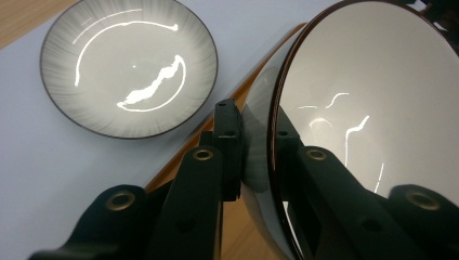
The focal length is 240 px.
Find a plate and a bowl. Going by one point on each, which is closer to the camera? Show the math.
Plate: pixel (128, 65), depth ≈ 27.7 cm
Bowl: pixel (358, 78), depth ≈ 13.9 cm
Comparison: 13.9 < 27.7
Closer to the camera: bowl
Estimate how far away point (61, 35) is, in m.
0.249
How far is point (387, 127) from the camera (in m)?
0.147
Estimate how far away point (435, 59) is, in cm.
12.0
